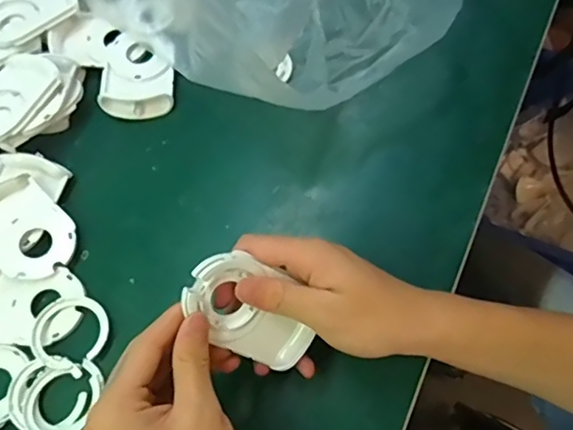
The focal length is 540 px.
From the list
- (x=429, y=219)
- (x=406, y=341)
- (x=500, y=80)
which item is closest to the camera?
(x=406, y=341)

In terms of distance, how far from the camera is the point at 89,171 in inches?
17.88

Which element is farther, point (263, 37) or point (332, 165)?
point (332, 165)

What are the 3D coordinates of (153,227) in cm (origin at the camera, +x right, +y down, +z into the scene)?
(-10.2, 1.0, 42.8)

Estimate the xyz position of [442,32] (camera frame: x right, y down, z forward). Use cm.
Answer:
(11.6, -13.5, 39.8)

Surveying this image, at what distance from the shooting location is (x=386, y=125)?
17.27 inches

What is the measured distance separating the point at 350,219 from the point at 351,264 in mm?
94

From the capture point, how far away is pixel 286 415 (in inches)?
14.20

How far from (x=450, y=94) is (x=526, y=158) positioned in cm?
76.5

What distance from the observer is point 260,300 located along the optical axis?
0.317 m

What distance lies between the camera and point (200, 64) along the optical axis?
0.438 m

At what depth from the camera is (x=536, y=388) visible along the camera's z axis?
1.101ft

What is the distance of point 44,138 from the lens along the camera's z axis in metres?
0.471

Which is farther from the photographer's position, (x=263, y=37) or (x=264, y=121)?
(x=264, y=121)

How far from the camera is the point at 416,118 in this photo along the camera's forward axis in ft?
1.444

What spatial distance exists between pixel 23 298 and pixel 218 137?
187 millimetres

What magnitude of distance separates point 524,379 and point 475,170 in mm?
159

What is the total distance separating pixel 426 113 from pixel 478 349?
205 millimetres

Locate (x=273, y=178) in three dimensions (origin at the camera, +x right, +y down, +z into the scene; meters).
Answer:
(-0.010, -0.029, 0.429)

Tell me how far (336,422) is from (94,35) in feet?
1.249

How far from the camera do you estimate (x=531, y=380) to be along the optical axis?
12.96 inches

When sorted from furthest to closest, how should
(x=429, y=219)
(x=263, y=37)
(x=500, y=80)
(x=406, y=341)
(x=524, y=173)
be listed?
(x=524, y=173) → (x=500, y=80) → (x=429, y=219) → (x=263, y=37) → (x=406, y=341)
